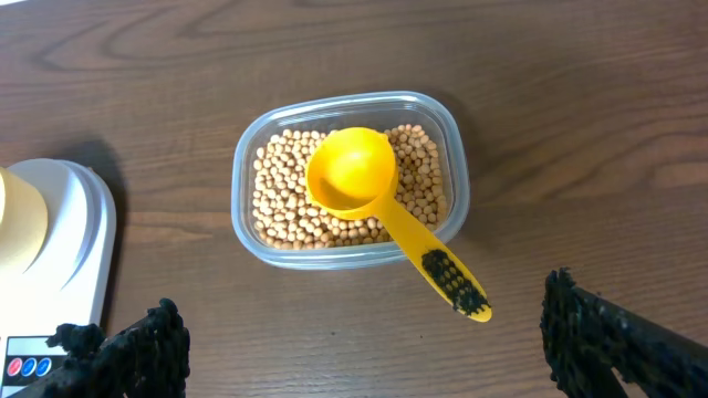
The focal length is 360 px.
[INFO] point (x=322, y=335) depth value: 28.1 cm
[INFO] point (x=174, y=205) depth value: 33.8 cm
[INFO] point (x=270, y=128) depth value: 26.7 cm
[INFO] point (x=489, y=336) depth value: 26.4 cm
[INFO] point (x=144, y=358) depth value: 8.0 cm
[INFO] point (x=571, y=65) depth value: 32.4 cm
